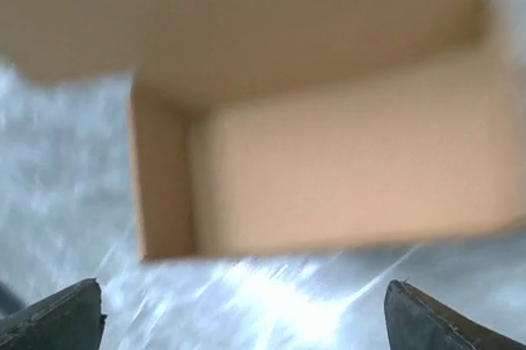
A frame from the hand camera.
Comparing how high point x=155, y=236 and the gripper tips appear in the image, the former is higher.
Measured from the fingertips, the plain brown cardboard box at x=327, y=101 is 16 cm away.
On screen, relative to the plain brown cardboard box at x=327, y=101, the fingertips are lower.
